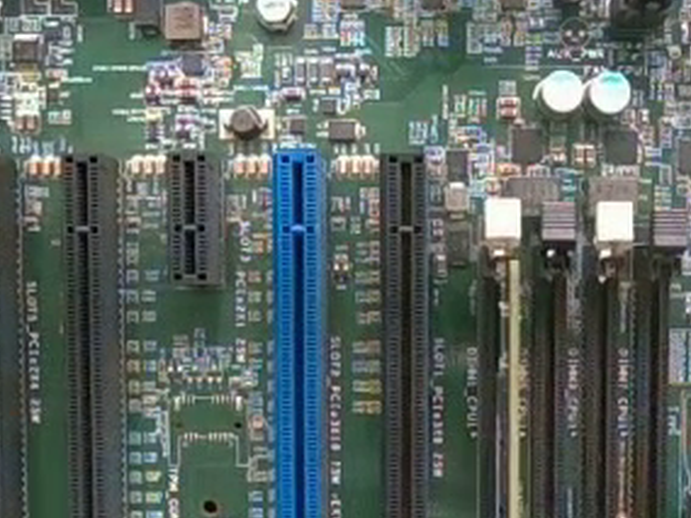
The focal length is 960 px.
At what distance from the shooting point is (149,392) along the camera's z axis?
0.646ft

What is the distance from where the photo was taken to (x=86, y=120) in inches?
7.90

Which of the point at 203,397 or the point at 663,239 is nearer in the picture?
the point at 663,239

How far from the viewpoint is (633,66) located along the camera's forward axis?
0.190 meters

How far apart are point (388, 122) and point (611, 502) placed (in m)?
0.088

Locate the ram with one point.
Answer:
(517, 460)

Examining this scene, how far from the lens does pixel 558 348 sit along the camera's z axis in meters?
0.187

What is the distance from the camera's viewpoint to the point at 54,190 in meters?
0.201

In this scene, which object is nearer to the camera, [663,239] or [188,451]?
[663,239]

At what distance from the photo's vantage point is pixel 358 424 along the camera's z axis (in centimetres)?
19.2

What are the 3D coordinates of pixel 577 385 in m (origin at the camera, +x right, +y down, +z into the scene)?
(0.046, 0.025, 0.187)

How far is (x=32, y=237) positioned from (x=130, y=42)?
0.142 ft

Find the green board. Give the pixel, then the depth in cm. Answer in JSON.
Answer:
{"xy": [215, 122], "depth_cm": 19.8}

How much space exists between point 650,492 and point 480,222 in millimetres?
64

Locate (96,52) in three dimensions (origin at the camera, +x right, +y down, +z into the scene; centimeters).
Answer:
(-4.9, -4.1, 20.1)

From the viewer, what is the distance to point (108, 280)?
19.4cm

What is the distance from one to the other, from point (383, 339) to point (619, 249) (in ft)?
0.160

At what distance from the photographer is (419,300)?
0.617 ft
